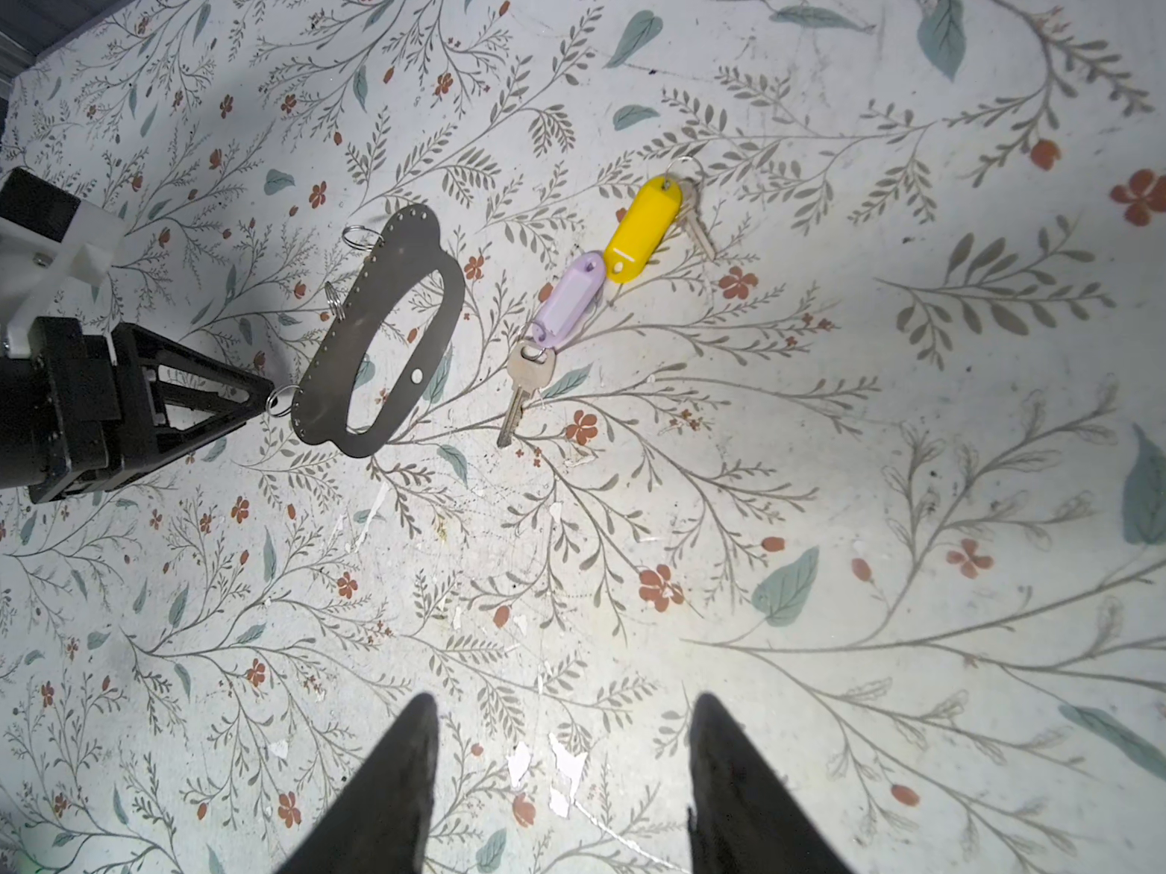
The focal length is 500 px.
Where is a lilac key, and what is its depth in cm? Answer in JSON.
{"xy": [553, 324], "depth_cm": 24.4}
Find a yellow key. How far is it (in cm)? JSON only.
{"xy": [653, 212], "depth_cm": 22.8}
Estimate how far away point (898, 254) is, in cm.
19.3
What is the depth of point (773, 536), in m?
0.200
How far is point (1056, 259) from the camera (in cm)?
17.3
